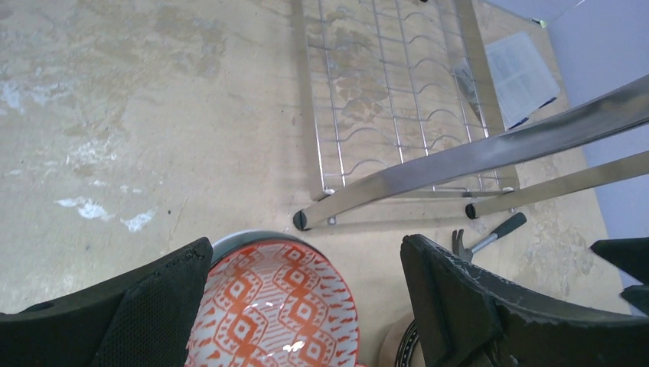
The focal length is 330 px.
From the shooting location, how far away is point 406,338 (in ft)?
0.96

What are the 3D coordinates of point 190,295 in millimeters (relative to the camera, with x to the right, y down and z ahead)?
(-53, 41, 124)

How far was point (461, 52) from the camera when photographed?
566 mm

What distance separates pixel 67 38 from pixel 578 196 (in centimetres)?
79.1

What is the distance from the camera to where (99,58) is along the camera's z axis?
0.31 meters

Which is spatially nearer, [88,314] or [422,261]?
[88,314]

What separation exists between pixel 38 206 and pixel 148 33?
19.5 cm

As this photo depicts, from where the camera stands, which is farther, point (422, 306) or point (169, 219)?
point (169, 219)

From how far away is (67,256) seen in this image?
0.26 metres

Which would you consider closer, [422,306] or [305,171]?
[422,306]

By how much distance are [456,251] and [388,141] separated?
6.73 inches

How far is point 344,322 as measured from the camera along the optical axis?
0.24m

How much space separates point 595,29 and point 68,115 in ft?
3.04

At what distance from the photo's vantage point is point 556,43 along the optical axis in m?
0.75

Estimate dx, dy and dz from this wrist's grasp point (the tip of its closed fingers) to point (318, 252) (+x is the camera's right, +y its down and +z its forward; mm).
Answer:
(0, 23, 91)

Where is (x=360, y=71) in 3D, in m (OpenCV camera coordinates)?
(0.043, -0.159, 0.454)

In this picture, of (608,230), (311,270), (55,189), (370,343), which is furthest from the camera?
(608,230)

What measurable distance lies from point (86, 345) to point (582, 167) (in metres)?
0.81

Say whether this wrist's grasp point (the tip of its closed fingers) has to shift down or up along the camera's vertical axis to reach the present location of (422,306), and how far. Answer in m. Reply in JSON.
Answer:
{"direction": "down", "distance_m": 0.024}

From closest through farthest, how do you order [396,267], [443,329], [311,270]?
1. [443,329]
2. [311,270]
3. [396,267]

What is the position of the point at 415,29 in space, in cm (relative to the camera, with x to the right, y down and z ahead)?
(14.1, -25.7, 53.4)

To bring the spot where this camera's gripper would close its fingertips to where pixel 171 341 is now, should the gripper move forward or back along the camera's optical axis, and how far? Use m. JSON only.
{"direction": "back", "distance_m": 0.038}

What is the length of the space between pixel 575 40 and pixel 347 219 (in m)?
0.72

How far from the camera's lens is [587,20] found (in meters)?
0.70

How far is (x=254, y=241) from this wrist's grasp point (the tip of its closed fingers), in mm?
83

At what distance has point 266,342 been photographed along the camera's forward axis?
24.5 cm

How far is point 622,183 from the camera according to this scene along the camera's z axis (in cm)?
62.3
